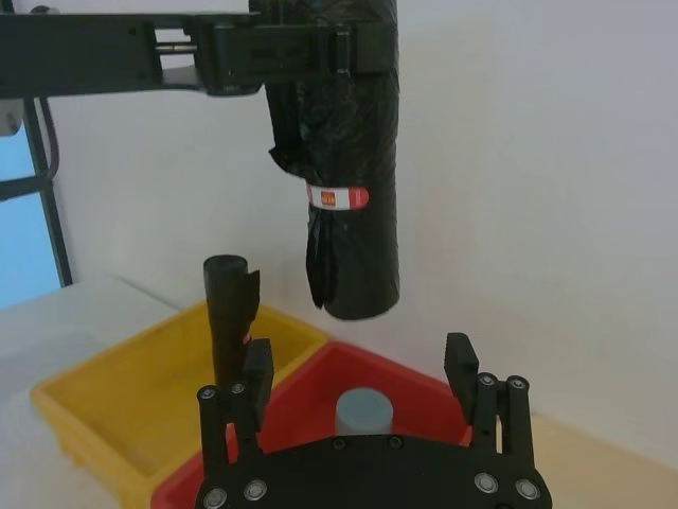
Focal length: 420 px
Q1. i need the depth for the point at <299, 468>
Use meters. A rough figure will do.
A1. 0.11

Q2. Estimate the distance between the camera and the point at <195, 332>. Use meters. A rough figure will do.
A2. 0.53

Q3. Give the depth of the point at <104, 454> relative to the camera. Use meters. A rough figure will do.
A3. 0.34

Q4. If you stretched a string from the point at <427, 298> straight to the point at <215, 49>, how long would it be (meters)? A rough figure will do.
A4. 0.34

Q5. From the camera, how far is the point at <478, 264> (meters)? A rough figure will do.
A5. 0.39

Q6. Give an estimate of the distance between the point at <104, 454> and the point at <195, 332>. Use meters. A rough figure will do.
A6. 0.21

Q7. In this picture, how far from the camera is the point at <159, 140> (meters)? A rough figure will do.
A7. 0.57

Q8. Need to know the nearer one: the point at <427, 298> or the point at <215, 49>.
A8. point at <215, 49>

